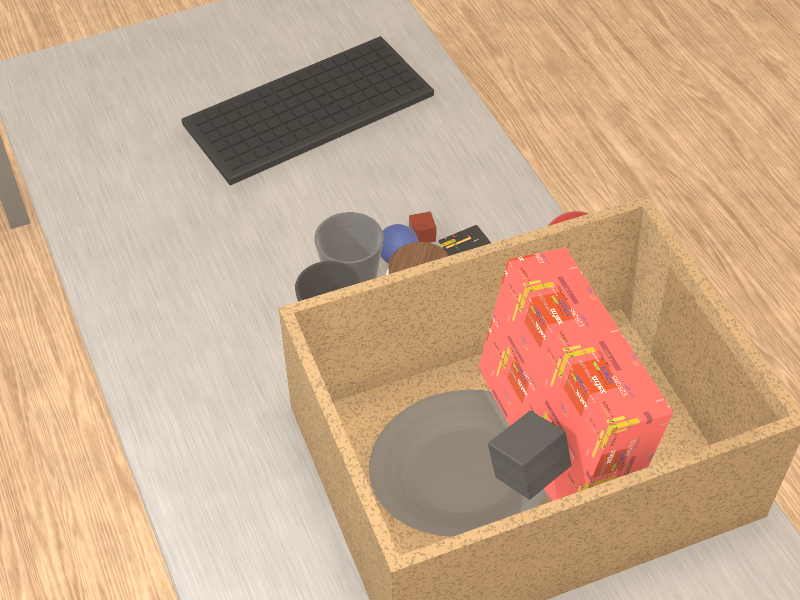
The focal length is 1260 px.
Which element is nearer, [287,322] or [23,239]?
[287,322]

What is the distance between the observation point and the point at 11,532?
2.138 m

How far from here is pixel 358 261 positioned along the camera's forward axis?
1356 mm

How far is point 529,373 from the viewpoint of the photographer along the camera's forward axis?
119.1cm

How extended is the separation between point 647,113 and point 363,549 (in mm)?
1854

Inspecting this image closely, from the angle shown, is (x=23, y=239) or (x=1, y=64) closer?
(x=1, y=64)

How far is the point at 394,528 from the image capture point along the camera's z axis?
1.248 meters

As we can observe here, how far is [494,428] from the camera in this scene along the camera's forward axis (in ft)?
4.251

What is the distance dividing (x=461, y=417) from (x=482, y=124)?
0.467m

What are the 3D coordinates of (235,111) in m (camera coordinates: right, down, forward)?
(-0.210, -0.241, 1.611)

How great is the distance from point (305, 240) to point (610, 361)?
0.498m

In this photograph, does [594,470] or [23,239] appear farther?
[23,239]

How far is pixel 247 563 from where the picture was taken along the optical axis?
1228 mm

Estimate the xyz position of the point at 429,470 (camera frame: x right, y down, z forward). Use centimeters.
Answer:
(3.0, 17.2, 126.9)

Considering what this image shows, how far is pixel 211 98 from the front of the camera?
1651 mm

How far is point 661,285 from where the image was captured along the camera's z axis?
1.305 meters

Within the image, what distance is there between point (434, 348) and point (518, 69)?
166.1cm
